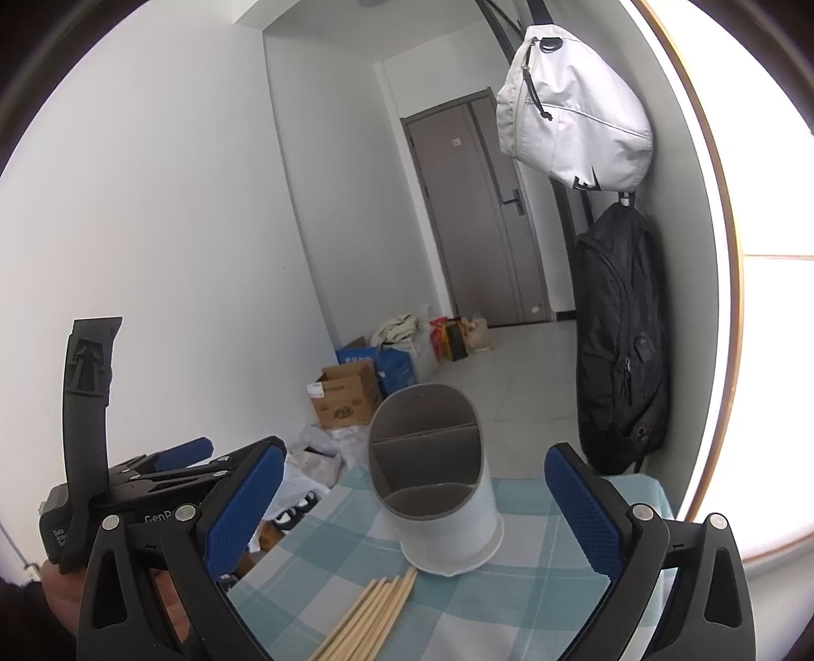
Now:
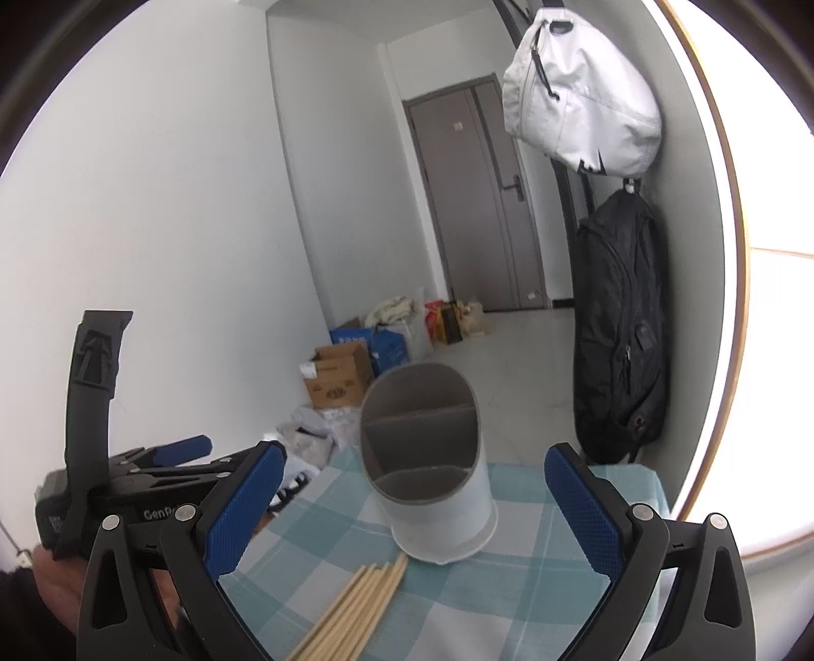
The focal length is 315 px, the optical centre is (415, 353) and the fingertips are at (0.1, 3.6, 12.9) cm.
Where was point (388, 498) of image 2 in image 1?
[396, 514]
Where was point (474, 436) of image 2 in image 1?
[478, 453]
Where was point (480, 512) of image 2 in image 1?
[485, 525]
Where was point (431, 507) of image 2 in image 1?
[438, 522]
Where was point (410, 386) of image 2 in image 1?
[416, 407]
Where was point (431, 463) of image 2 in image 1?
[437, 480]
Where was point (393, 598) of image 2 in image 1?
[402, 609]
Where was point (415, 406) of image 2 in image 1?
[421, 426]
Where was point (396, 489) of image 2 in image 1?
[404, 505]
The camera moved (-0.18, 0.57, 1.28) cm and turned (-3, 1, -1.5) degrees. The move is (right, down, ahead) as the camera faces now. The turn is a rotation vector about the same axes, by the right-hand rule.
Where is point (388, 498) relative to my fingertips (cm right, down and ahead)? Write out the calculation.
Same point in image 1: (396, 514)
Lens distortion: small
With the camera's turn undone = (396, 514) rotated by (3, -1, 1.5) degrees = (387, 493)
Shift in y = 493 - 498 = -5 px, too small to triangulate
Depth by eye ~ 23.6 cm
Right of the camera ~ -2.2 cm
Down from the camera ~ 11.8 cm
Offset = (right, down, depth) - fingertips = (-2.2, 11.8, 23.6) - (0.1, 3.6, 12.9) = (-2.3, 8.2, 10.7) cm
Is that point where the fingertips would close? no
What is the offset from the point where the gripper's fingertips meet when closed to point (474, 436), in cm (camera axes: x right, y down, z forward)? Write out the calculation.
Same point in image 1: (478, 453)
Lens distortion: small
With the camera's turn undone = (478, 453) rotated by (3, -1, 1.5) degrees = (469, 436)
Shift in x = 469 - 474 = -5 px, too small to triangulate
Depth by eye ~ 27.4 cm
Right of the camera ~ 5.4 cm
Down from the camera ~ 7.5 cm
Offset = (right, down, depth) - fingertips = (5.4, 7.5, 27.4) - (0.1, 3.6, 12.9) = (5.3, 3.9, 14.5) cm
Is that point where the fingertips would close? no
